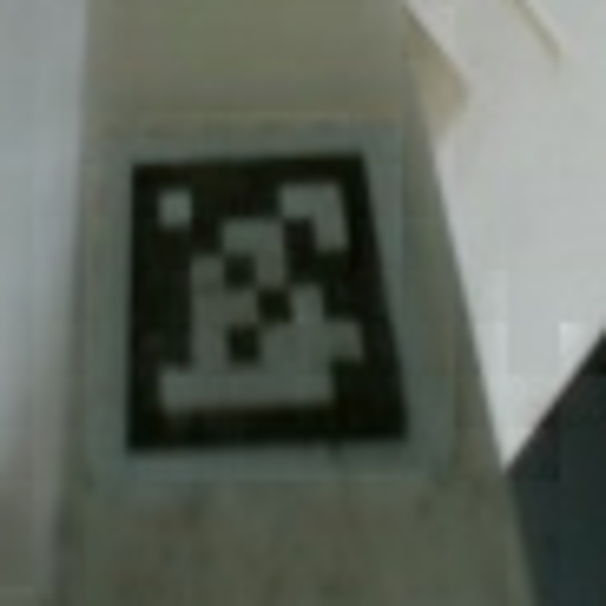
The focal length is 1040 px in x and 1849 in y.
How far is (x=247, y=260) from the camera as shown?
0.258 feet

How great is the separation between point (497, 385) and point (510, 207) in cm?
1.5

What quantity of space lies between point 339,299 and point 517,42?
0.153ft

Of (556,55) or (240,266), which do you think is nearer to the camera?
(240,266)

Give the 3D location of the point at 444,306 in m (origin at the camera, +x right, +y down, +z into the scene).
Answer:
(0.010, 0.000, 0.077)

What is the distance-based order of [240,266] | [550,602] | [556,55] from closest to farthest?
1. [240,266]
2. [556,55]
3. [550,602]

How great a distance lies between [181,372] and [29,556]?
0.109m

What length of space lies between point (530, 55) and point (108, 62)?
0.050m

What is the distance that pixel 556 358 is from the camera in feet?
0.433

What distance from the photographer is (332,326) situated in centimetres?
7.6

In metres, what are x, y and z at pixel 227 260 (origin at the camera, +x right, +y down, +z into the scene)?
(-0.006, -0.002, 0.079)

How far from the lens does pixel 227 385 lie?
7.3cm

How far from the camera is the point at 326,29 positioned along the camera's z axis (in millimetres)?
92

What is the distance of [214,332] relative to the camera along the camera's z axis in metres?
0.075

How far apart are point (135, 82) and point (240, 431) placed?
2.5cm

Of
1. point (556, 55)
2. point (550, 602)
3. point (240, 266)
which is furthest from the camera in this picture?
point (550, 602)

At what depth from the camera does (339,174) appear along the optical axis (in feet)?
0.273

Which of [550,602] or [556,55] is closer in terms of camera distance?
[556,55]

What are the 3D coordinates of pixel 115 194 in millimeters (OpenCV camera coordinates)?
(-15, -5, 81)

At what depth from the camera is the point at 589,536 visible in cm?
18.3

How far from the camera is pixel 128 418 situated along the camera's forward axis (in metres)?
0.071

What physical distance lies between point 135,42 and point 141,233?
15 millimetres
